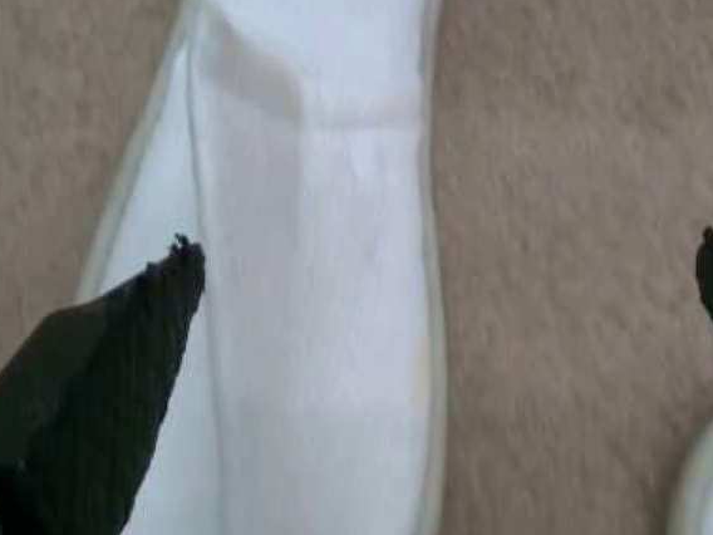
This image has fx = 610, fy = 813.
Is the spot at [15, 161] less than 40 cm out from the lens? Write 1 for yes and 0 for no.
1

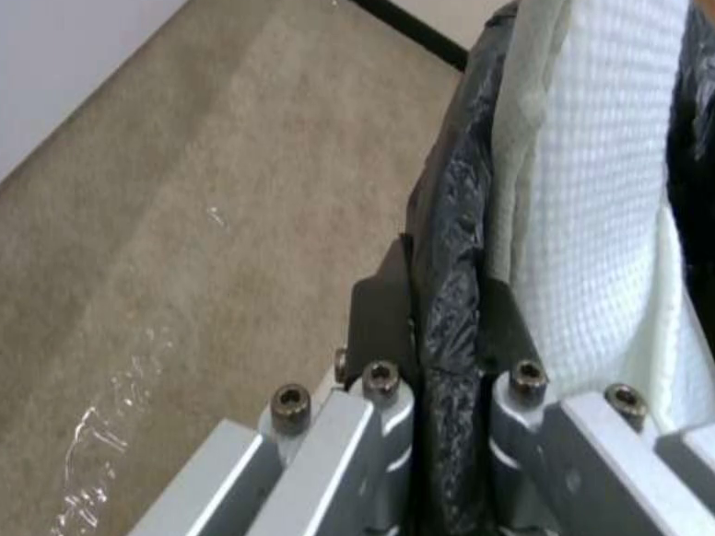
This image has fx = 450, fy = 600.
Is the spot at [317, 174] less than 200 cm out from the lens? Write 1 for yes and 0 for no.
1

